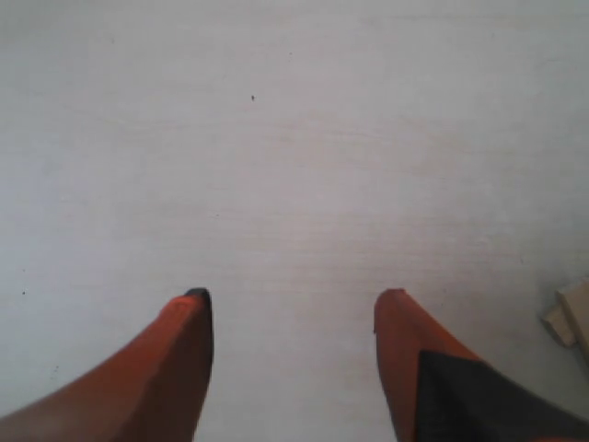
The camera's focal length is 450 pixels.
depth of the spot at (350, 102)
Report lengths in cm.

25.1 cm

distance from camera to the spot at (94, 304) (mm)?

225 mm

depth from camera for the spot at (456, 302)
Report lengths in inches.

9.4 in

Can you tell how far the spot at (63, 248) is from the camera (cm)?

22.8 cm

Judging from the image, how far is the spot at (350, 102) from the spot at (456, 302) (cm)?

12.1 cm

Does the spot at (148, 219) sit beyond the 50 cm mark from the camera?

no

